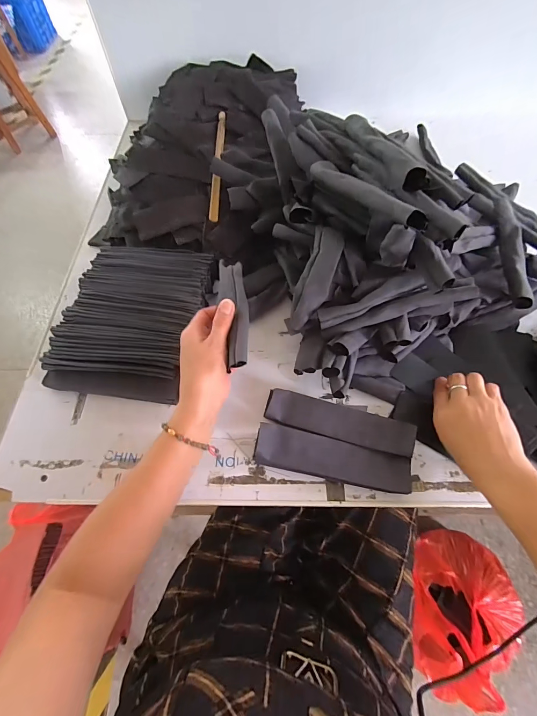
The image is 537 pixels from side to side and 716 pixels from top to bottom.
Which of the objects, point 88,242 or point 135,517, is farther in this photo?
point 88,242

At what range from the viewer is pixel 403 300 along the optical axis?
1.324ft

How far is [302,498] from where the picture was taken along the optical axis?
0.40 m

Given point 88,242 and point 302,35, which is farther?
point 302,35

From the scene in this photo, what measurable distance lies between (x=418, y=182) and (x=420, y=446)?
316mm

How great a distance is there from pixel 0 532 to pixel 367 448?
4.800ft

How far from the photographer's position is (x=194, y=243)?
0.54 meters

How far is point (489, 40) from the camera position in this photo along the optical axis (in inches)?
27.43

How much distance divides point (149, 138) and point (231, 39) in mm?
424

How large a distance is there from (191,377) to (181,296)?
17.9 centimetres

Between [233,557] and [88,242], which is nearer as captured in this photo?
[233,557]

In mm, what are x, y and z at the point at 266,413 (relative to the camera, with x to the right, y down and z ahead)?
(-3, 74, 436)

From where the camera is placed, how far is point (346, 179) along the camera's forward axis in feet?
1.28

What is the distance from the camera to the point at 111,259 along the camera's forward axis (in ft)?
1.73

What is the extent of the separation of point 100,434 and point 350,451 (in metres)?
0.33

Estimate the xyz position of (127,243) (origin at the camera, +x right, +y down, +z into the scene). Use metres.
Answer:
(-0.237, -0.193, 0.548)

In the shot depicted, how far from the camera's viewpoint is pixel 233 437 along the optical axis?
1.409 feet

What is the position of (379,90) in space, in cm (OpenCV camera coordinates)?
(28.3, -67.9, 82.6)

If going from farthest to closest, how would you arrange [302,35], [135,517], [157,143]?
[302,35], [157,143], [135,517]

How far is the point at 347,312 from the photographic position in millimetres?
411

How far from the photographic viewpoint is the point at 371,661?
0.43 meters

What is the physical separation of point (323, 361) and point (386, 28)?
0.86 metres

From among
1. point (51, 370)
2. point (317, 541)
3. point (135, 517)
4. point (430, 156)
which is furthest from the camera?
point (430, 156)
